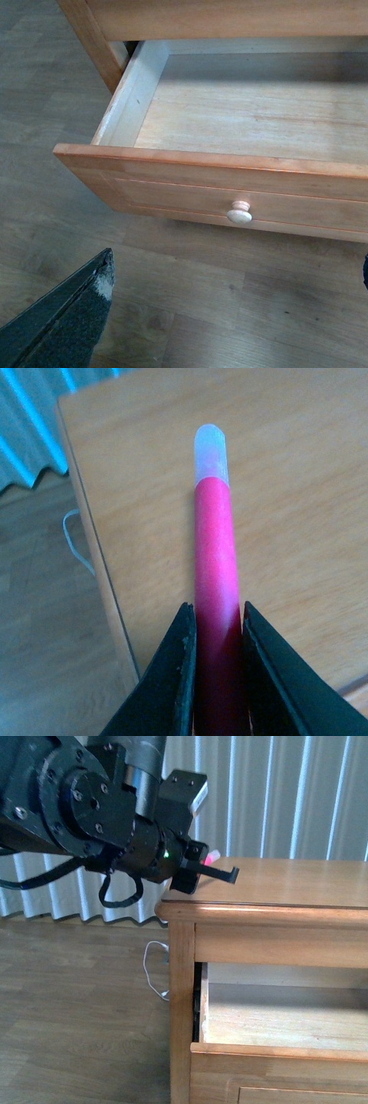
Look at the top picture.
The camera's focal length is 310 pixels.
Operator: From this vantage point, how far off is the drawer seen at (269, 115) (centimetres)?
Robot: Around 40.0 cm.
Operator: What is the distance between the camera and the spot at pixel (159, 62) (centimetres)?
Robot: About 48.1 cm.
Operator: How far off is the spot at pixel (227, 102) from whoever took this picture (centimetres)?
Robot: About 42.8 cm from the camera.
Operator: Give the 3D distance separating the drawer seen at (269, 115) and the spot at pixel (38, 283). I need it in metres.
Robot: 0.624 m
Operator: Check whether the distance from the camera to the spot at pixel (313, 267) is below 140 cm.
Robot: yes
